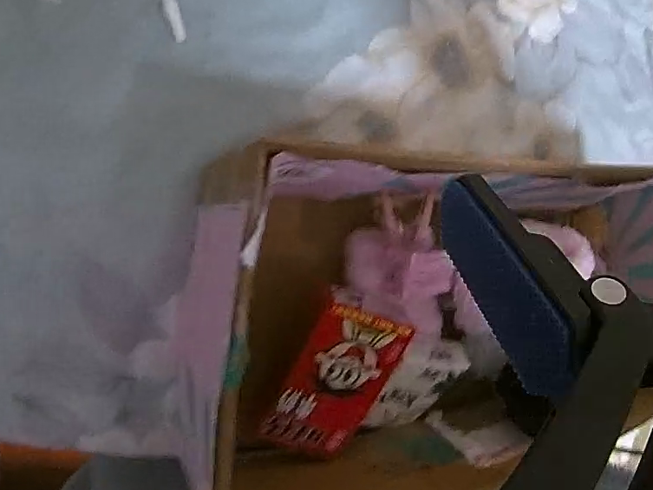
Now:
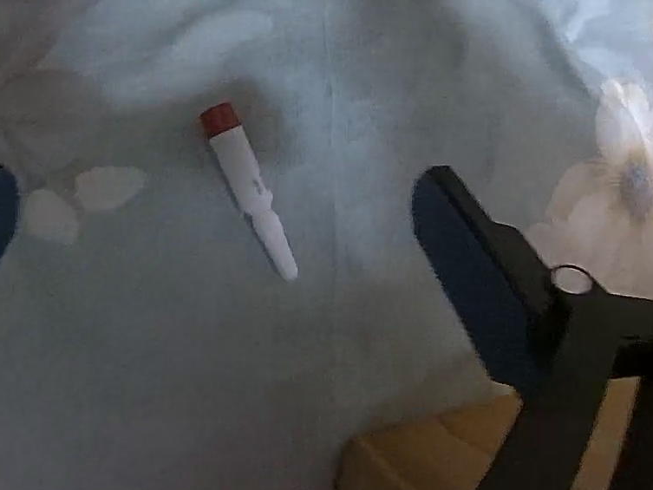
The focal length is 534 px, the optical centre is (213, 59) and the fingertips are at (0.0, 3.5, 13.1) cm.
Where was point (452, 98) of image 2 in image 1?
out of view
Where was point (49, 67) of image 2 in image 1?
out of view
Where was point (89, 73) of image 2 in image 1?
out of view
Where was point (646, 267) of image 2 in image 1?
[458, 121]
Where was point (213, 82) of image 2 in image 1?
out of view
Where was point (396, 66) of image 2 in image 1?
out of view
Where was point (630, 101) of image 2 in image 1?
out of view
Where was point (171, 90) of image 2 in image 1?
out of view
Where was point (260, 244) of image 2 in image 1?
[165, 18]
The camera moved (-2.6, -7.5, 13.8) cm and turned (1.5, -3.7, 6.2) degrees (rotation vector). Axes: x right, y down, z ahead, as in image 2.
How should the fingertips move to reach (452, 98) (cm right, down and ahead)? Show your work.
Same point in image 1: out of view, so can't triangulate
Estimated depth ≈ 19.7 cm
Right of the camera ≈ 9.5 cm
Down from the camera ≈ 1.5 cm
From the fingertips = (right, down, depth) − fingertips = (9.5, 1.5, 19.7) − (0.0, 3.5, 13.1) = (9.5, -2.0, 6.6) cm
Between the fingers? no
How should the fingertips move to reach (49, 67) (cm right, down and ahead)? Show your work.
Same point in image 1: out of view, so can't triangulate
Estimated depth ≈ 17.9 cm
Right of the camera ≈ -5.7 cm
Down from the camera ≈ 0.3 cm
From the fingertips = (right, down, depth) − fingertips = (-5.7, 0.3, 17.9) − (0.0, 3.5, 13.1) = (-5.7, -3.2, 4.8) cm
Between the fingers? no
